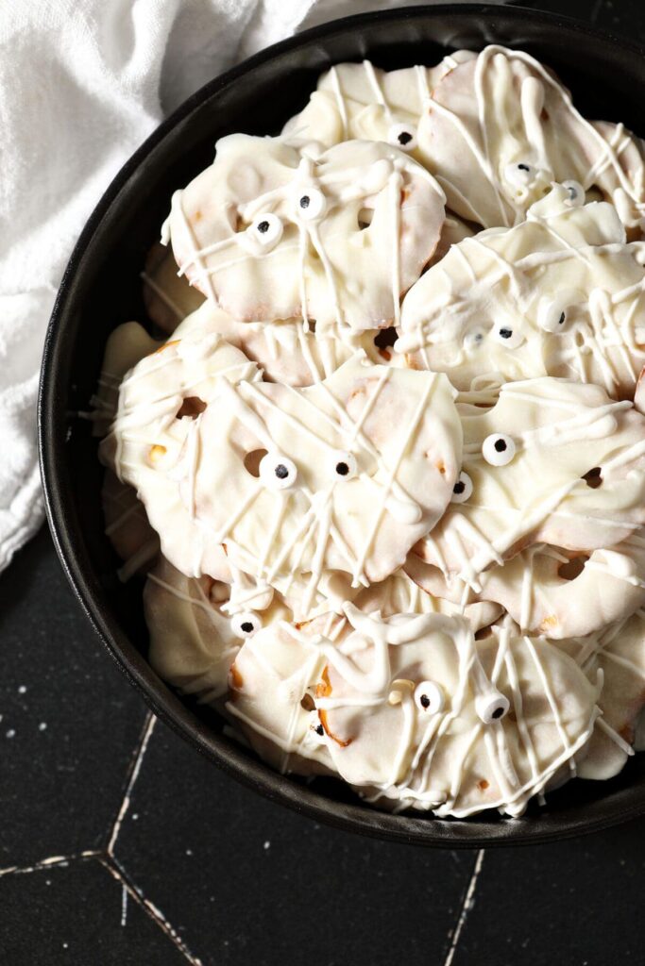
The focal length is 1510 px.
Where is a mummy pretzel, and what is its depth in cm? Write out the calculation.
Position in the image: (308, 231)
Endpoints: (168, 231), (439, 231)
Span in pixels = 439 - 168 = 271 px
Actual span ≈ 6.6 cm
Distance = focal length * actual span / span in pixels = 1510 * 6.6 / 271 = 36.8 cm
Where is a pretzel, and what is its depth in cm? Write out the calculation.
Position in the image: (450, 714)
Endpoints: (317, 696), (592, 729)
Span in pixels = sqrt((592 - 317)^2 + (729 - 696)^2) = 277 px
Actual span ≈ 6.7 cm
Distance = focal length * actual span / span in pixels = 1510 * 6.7 / 277 = 36.5 cm
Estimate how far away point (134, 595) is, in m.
0.41
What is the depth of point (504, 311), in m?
0.36
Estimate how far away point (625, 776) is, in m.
0.39
